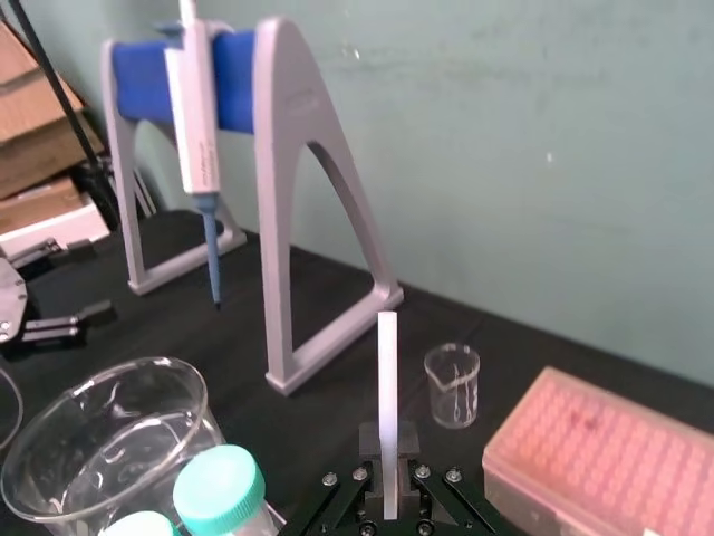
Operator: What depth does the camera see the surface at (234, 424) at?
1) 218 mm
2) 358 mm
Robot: 2)
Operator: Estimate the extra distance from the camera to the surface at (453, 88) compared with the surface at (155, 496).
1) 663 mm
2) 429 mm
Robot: 2)
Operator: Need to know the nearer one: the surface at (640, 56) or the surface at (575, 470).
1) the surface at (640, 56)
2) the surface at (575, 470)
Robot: 2)
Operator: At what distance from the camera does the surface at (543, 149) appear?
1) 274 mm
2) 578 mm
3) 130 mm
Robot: 2)
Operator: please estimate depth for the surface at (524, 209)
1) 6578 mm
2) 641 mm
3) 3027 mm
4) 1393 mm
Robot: 2)
